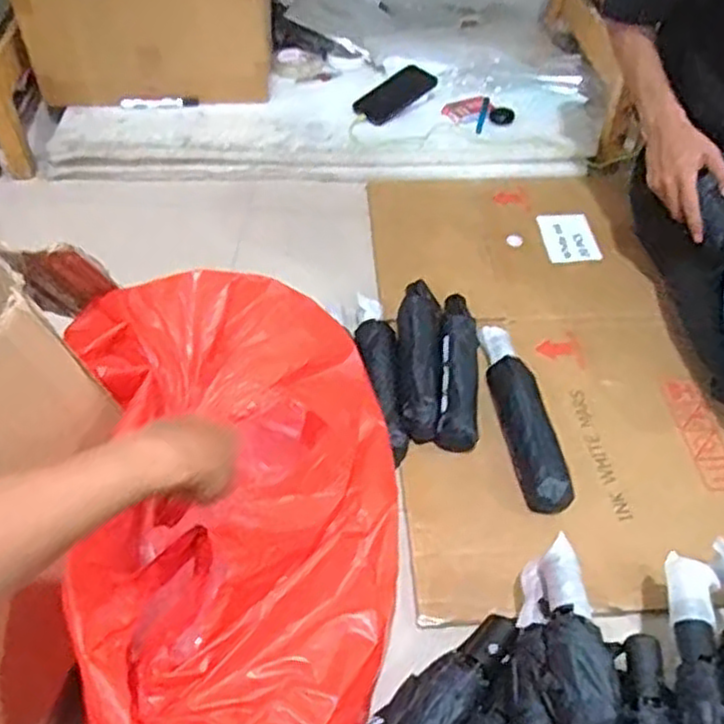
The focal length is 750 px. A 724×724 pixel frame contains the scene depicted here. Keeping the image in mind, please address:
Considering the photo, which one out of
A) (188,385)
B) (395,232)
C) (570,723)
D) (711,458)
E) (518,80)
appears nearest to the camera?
(570,723)

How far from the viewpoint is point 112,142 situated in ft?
4.494

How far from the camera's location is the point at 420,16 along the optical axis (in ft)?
5.365

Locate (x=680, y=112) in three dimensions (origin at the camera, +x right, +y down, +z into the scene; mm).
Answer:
(440, -345, 1038)

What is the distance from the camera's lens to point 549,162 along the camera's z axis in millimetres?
1363

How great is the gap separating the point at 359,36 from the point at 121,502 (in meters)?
1.285

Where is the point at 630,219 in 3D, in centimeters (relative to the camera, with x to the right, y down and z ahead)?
(45.8, -24.3, 127.9)

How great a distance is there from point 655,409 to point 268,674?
2.128ft

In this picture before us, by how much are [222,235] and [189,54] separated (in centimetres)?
38.4

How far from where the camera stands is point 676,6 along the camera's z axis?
3.409 ft

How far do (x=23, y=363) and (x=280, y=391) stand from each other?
228 mm

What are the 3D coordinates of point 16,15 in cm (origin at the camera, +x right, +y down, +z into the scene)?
(-62.4, -62.6, 135.5)

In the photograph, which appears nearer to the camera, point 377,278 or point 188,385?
point 188,385

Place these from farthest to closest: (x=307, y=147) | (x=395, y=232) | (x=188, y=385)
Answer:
(x=307, y=147) > (x=395, y=232) > (x=188, y=385)

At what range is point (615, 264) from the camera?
1229 mm

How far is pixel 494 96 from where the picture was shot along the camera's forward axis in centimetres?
146.7

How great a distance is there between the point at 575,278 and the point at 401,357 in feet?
1.195

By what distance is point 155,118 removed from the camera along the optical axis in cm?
141.3

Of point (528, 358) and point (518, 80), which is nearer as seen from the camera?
point (528, 358)

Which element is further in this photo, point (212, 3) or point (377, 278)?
point (212, 3)

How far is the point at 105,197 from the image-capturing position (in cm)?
135.4

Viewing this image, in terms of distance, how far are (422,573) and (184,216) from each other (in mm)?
786

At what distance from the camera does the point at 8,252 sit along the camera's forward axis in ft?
2.244
